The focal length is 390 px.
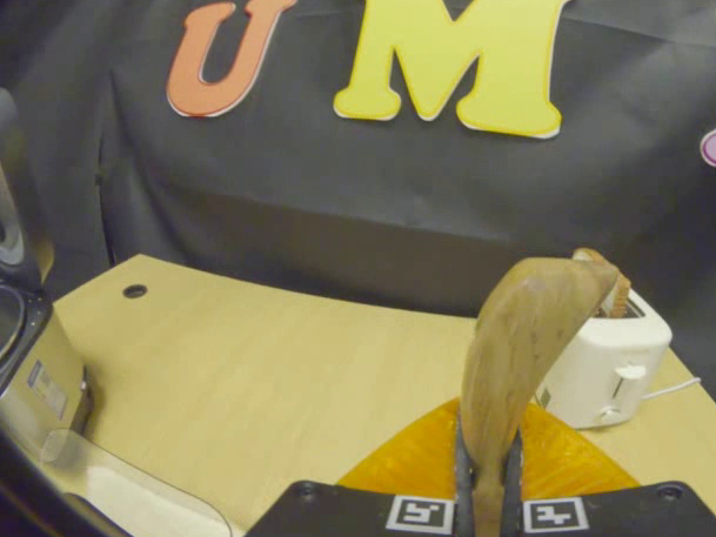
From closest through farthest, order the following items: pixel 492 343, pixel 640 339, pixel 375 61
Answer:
pixel 492 343
pixel 640 339
pixel 375 61

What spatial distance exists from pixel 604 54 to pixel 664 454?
0.590 meters

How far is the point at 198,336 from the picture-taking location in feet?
1.831

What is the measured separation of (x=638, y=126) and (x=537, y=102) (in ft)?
0.477

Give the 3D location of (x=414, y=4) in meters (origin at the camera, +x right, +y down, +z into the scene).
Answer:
(0.046, -0.454, 0.461)

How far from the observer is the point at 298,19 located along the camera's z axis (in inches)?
21.77

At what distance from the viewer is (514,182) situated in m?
0.492

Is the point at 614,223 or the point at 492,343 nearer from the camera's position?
the point at 492,343

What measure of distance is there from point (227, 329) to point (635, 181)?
65.1cm

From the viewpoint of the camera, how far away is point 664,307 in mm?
463

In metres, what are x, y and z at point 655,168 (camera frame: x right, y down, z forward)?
(0.388, -0.158, 0.389)

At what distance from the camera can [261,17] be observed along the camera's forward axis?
58.0cm

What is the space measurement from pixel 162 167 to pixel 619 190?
0.881 meters

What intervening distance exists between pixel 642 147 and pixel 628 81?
108mm

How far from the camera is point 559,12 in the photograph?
14.66 inches

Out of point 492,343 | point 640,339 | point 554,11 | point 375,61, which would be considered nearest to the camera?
point 492,343

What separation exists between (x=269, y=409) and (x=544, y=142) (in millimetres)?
524

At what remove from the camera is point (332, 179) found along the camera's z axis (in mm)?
607

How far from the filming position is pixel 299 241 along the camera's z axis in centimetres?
67.6

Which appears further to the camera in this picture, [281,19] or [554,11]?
[281,19]

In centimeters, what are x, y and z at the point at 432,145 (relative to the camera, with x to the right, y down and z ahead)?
(9.9, -20.3, 52.6)

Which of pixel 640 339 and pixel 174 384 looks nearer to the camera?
pixel 640 339

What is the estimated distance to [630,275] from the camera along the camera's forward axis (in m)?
0.470
